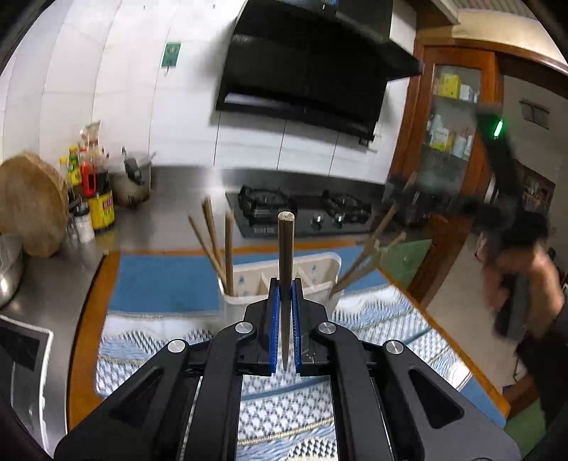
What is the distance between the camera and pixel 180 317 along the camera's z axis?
0.340m

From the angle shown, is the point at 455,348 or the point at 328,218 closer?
the point at 455,348

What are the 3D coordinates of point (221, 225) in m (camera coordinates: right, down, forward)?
(-0.218, -0.012, 0.720)

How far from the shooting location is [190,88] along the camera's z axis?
75.4 centimetres

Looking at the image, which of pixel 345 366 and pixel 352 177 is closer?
pixel 345 366

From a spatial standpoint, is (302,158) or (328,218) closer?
(328,218)

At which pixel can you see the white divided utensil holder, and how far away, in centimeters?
(320,270), 36.2 centimeters

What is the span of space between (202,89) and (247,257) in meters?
0.785

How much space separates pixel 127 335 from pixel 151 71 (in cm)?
100.2

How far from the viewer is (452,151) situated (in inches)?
39.84

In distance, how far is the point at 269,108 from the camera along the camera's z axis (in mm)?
894

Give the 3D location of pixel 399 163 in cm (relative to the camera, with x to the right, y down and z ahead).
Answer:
(80.1, -46.3, 134.9)

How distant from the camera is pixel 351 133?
1105 mm

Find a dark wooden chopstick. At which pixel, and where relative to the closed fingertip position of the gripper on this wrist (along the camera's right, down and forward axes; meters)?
[286, 248], offset (0.000, -0.025, -0.025)

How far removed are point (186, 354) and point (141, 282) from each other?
1.372 ft

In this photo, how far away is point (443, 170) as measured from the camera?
3.586ft

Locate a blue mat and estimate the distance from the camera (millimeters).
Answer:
[163, 284], 392 millimeters

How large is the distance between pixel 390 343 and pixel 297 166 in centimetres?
115.8

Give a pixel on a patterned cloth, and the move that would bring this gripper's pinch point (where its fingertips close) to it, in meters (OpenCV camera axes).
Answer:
(373, 326), offset (0.182, 0.169, 0.270)

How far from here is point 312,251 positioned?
59.9cm

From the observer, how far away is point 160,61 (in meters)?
0.627
